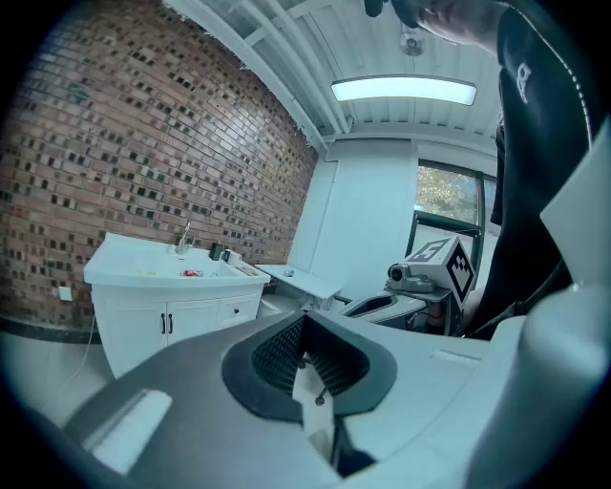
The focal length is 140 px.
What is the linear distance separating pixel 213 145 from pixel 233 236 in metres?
0.76

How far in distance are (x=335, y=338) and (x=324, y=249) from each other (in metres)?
1.70

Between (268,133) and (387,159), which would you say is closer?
(268,133)

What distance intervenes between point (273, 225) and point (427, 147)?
2.18m

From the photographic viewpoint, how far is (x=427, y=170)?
4.797 ft

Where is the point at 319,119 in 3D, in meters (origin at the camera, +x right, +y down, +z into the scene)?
(0.198, -1.848, 1.777)

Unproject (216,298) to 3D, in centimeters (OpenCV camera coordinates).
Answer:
(-50.4, 31.5, 70.1)

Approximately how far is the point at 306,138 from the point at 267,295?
6.755 feet

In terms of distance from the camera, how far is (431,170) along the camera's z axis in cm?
143.0

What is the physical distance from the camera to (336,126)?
5.132 ft

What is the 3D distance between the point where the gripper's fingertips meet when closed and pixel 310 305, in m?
1.26

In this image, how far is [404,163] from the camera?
1421 millimetres

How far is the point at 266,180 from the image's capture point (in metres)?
1.37

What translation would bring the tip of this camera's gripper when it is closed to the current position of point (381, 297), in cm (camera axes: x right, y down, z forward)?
(8.7, 1.6, 5.3)

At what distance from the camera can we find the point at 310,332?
0.09 meters

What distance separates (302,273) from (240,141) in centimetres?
151.0

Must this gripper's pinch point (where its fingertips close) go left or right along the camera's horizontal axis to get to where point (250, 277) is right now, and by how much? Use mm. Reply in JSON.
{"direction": "left", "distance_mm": 354}

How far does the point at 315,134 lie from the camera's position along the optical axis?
173.7 centimetres

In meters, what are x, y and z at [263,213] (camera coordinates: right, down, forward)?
(-0.448, -0.301, 1.445)

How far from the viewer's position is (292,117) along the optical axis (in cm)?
138.9

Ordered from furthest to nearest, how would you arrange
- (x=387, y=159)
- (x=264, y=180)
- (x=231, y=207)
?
(x=387, y=159) → (x=264, y=180) → (x=231, y=207)

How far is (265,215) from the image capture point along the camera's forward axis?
1483mm

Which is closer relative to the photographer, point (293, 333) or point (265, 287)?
point (293, 333)

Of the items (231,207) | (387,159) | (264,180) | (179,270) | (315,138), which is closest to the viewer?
(179,270)

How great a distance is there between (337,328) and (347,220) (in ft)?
5.57

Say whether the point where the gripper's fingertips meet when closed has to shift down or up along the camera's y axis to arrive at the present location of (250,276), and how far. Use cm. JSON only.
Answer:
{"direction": "down", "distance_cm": 16.4}

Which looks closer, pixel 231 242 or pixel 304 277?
pixel 231 242
